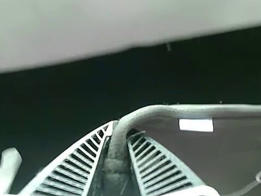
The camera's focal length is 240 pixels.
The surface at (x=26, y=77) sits 0.418 m from the camera.
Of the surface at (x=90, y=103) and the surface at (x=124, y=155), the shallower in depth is the surface at (x=124, y=155).
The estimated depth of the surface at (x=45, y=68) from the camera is 0.416 m.
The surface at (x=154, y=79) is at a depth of 0.403 m.
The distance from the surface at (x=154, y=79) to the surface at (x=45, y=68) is 0.189 m.
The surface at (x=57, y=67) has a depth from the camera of 0.417 m.
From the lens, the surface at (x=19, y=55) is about 0.406 m away.
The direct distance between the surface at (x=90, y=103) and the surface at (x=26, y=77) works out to 0.124 m.
